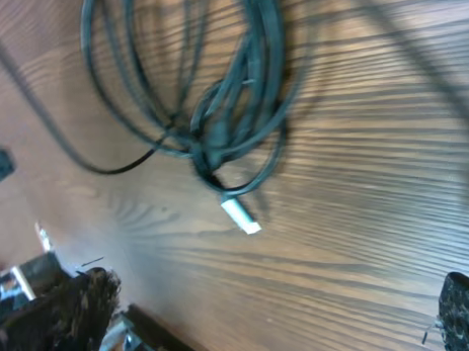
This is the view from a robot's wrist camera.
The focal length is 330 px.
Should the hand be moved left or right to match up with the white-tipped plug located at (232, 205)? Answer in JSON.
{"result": "left"}
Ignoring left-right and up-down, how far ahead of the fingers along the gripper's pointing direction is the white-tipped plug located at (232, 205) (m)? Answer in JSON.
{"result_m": 0.108}
